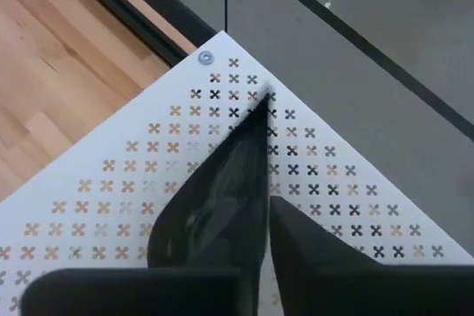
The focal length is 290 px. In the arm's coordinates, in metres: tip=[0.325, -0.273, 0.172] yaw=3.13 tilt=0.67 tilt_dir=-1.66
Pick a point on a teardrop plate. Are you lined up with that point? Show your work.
Teardrop plate: pixel (226, 193)
Spot straight below the gripper: (254, 220)
Gap right in the image ≈ -0.015 m
Gap up in the image ≈ 0.012 m
Image right, in the arm's axes = (cos(yaw), sin(yaw)) = (cos(3.13), sin(3.13)) = (-1.000, 0.012)
Image up, in the arm's axes = (-sin(yaw), cos(yaw)) = (-0.012, -1.000)
Move = gap right × image right + gap up × image up = -0.015 × (-1.000, 0.012) + 0.012 × (-0.012, -1.000) = (0.015, -0.012) m
New position = tip + move = (0.325, -0.273) + (0.015, -0.012) = (0.340, -0.285) m
Distance to move = √(0.015² + (-0.012)²) = 0.019 m
Lined up (within 0.02 m)? 0.019 < 0.02, so yes
